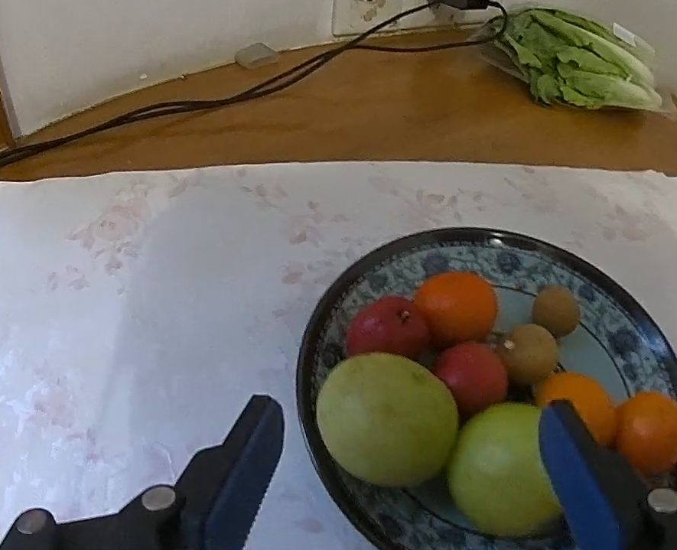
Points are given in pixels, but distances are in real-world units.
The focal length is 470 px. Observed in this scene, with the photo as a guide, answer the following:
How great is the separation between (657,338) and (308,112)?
0.963ft

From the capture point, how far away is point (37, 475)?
15.1cm

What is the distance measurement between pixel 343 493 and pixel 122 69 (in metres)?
0.389

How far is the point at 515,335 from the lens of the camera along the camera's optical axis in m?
0.178

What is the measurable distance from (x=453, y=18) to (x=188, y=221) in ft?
1.479

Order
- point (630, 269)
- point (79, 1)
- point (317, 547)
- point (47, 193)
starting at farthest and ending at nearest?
point (79, 1) → point (47, 193) → point (630, 269) → point (317, 547)

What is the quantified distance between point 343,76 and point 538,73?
0.647 ft

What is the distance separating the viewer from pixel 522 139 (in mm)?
354

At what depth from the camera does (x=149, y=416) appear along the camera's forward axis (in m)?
0.175

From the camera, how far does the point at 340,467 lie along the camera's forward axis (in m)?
0.152

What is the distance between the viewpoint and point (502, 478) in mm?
124

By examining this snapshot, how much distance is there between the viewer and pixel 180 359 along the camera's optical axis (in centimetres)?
19.5

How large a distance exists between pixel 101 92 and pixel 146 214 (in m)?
0.193

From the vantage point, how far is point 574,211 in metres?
0.284

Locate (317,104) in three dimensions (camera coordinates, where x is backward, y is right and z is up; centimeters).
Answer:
(-36.8, -2.0, 13.8)

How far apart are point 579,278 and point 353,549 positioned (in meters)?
0.171

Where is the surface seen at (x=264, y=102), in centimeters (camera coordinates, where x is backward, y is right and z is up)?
(-36.7, -6.4, 14.0)

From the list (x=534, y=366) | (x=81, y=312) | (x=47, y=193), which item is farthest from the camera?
(x=47, y=193)

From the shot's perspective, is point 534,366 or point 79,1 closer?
point 534,366

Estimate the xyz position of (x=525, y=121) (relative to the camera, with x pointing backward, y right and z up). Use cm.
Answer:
(-37.8, 16.2, 13.8)

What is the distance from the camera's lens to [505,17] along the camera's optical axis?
0.416 metres

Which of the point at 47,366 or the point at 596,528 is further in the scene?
the point at 47,366
